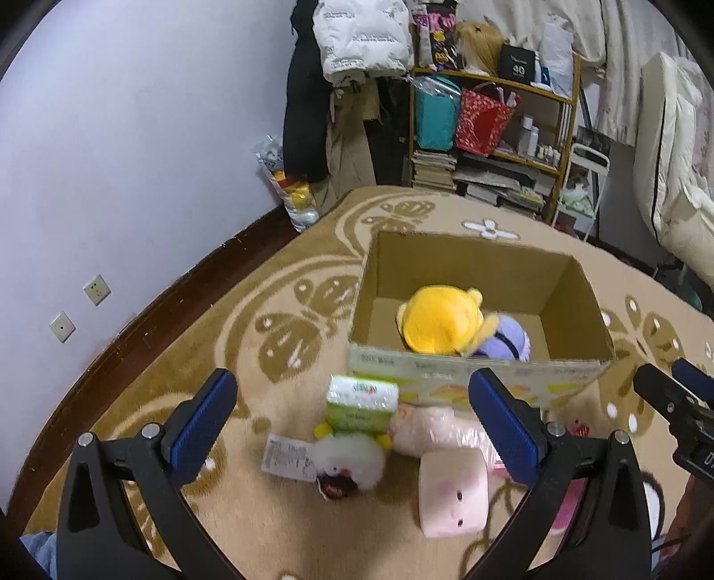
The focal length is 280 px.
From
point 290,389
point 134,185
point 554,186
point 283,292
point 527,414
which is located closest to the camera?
point 527,414

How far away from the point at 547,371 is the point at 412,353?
0.379 ft

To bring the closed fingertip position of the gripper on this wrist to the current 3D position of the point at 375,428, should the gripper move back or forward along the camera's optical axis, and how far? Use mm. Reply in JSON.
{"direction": "forward", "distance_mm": 81}

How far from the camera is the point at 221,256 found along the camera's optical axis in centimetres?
112.4

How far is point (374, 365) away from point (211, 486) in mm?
203

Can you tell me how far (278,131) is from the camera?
1.099m

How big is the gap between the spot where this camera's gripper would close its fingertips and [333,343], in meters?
0.192

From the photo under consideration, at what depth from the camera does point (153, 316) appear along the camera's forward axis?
35.11 inches

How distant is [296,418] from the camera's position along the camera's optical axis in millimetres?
253

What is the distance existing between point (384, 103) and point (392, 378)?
4.080 feet

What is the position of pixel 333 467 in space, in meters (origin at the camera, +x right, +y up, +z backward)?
(-0.016, -0.140, -0.186)

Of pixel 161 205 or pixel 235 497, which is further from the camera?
pixel 161 205

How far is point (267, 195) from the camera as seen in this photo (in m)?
1.236

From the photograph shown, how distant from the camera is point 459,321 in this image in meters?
0.247

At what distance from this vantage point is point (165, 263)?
0.905m

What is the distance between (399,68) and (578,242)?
738 millimetres

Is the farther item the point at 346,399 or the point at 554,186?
the point at 554,186

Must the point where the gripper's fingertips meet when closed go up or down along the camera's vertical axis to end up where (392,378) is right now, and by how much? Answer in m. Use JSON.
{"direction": "down", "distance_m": 0.035}

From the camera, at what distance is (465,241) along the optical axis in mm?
268

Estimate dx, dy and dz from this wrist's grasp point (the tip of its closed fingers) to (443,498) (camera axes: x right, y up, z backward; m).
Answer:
(0.065, -0.113, -0.017)

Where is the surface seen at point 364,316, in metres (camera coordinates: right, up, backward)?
(0.011, -0.024, -0.266)

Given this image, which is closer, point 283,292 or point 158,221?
point 283,292

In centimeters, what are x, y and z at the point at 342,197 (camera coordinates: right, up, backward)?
(-4.7, 43.5, -122.9)

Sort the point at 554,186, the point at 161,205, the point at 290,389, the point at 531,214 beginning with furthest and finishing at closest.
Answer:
1. the point at 531,214
2. the point at 554,186
3. the point at 161,205
4. the point at 290,389

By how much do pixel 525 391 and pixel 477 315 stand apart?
89 millimetres

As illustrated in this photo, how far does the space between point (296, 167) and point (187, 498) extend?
1128 mm

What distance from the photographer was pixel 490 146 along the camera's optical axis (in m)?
0.865
